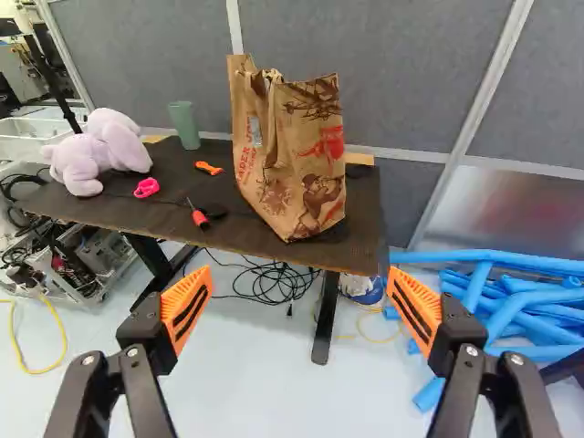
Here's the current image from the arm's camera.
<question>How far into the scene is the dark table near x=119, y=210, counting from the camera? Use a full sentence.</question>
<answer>Relative to the camera, the dark table near x=119, y=210 sits at a depth of 0.606 m.</answer>
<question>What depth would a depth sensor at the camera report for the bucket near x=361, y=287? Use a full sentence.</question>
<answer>Along the camera's viewing axis, the bucket near x=361, y=287 is 0.927 m out.</answer>
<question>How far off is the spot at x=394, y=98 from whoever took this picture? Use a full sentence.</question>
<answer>The distance from the camera to the spot at x=394, y=98 is 0.750 m.</answer>
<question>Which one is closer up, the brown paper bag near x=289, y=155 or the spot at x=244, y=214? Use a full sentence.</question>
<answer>Comparing the brown paper bag near x=289, y=155 and the spot at x=244, y=214, the smaller distance from the camera belongs to the brown paper bag near x=289, y=155.</answer>
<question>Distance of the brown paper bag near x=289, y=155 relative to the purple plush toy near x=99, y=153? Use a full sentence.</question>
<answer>Between the purple plush toy near x=99, y=153 and the brown paper bag near x=289, y=155, the distance is 0.631 m.</answer>
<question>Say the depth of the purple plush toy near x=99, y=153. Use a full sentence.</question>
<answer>The z-distance from the camera to the purple plush toy near x=99, y=153 is 0.647 m.</answer>
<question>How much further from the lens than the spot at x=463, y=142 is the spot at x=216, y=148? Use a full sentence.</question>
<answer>The extra depth of the spot at x=216, y=148 over the spot at x=463, y=142 is 0.132 m.</answer>
